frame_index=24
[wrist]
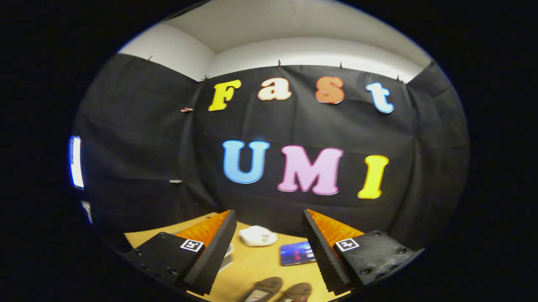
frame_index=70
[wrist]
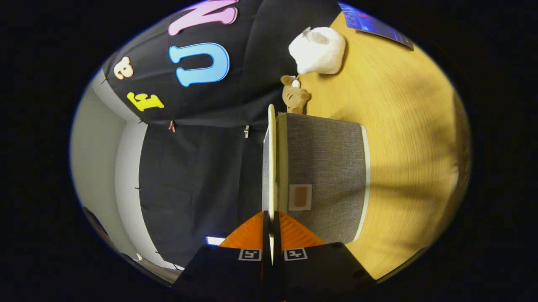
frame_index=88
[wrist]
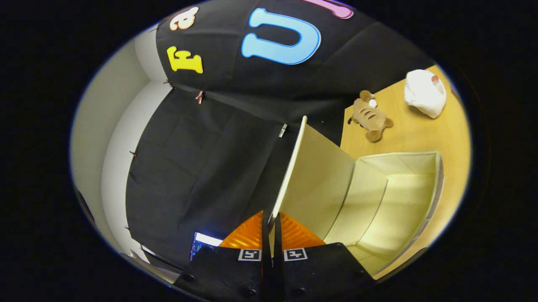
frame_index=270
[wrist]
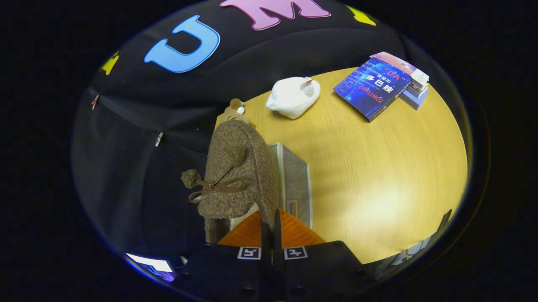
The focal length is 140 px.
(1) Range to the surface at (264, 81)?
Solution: ~55.3 centimetres
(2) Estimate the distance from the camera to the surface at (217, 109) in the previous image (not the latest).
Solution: ~96.3 centimetres
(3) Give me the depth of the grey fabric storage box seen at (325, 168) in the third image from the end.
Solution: ~18.8 centimetres
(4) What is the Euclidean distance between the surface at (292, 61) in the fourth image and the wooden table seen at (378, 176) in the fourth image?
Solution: ~57.4 centimetres
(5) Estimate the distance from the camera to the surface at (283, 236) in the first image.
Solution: ~68.1 centimetres
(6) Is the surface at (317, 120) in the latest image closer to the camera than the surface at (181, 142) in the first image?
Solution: yes
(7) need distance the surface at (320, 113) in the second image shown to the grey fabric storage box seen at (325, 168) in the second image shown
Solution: ~29.7 centimetres
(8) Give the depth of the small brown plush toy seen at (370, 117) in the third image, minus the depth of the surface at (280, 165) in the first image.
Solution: -42.0 centimetres
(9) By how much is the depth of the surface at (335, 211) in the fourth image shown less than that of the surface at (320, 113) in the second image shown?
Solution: 11.3 centimetres
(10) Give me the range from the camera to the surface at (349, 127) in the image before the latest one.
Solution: ~61.4 centimetres
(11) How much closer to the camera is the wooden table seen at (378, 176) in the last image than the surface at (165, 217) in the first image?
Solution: 50.1 centimetres
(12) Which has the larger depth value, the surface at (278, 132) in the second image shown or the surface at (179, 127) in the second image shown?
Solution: the surface at (179, 127) in the second image shown
